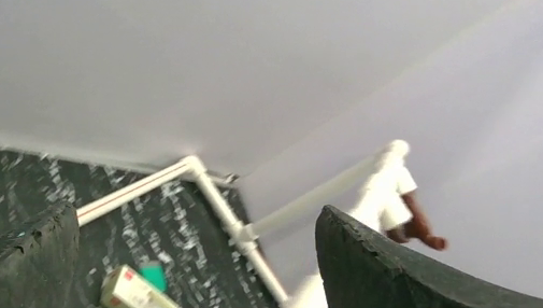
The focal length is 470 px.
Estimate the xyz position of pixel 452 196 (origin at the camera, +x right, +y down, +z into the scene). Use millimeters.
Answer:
(326, 78, 905)

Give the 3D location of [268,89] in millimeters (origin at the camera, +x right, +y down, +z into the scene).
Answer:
(-8, -116, 854)

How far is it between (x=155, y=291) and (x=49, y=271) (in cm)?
59.4

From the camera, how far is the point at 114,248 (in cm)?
69.9

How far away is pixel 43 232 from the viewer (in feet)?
0.357

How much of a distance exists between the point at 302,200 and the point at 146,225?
1.082 ft

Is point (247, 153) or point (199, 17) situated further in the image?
point (247, 153)

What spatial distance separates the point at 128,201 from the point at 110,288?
0.641 feet

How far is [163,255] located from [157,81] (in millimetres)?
300

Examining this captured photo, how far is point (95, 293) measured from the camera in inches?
24.56

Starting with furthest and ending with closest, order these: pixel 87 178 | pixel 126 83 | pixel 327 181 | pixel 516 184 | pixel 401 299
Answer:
pixel 327 181
pixel 516 184
pixel 87 178
pixel 126 83
pixel 401 299

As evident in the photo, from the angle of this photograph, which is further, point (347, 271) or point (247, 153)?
point (247, 153)

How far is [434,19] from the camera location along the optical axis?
2.913ft

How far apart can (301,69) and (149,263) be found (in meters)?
0.425

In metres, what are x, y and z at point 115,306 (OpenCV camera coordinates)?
(-0.217, 0.213, 0.622)

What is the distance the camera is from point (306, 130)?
1.064 m

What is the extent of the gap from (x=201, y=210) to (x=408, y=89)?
0.482 m

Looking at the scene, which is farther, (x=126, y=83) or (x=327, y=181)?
(x=327, y=181)

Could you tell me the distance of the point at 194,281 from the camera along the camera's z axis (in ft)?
2.654

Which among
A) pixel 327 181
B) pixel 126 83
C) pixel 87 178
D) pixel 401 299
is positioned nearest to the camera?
pixel 401 299

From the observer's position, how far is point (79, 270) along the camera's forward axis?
0.622m

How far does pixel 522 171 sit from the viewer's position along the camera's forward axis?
2.803 ft

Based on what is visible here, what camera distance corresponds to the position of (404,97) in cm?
98.2
